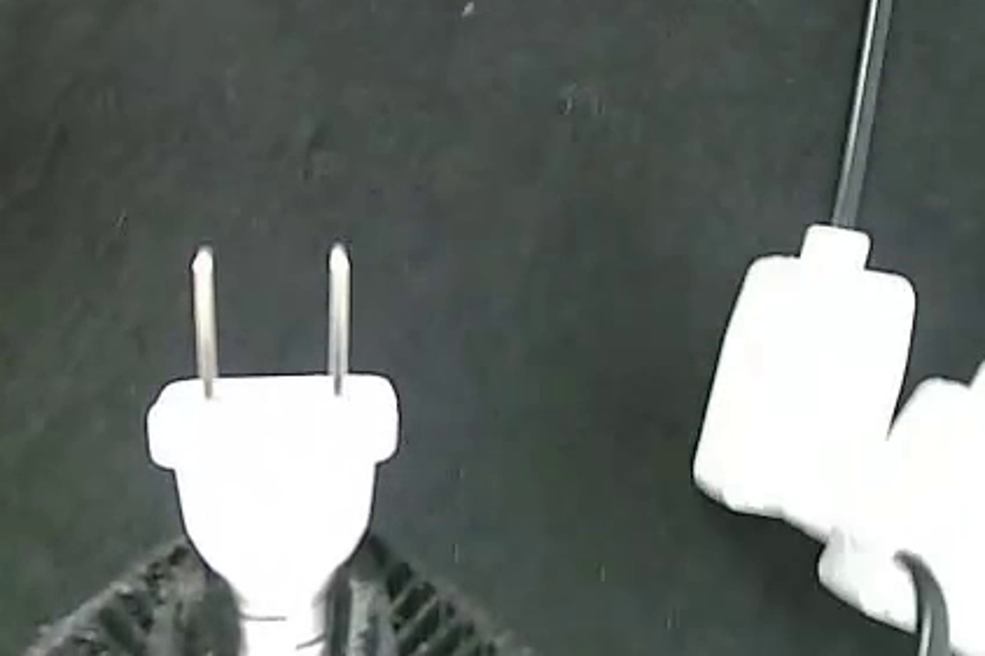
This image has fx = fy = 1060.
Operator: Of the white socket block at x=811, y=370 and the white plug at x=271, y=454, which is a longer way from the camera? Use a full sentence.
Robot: From the camera's viewpoint, the farther of the white socket block at x=811, y=370 and the white plug at x=271, y=454 is the white socket block.
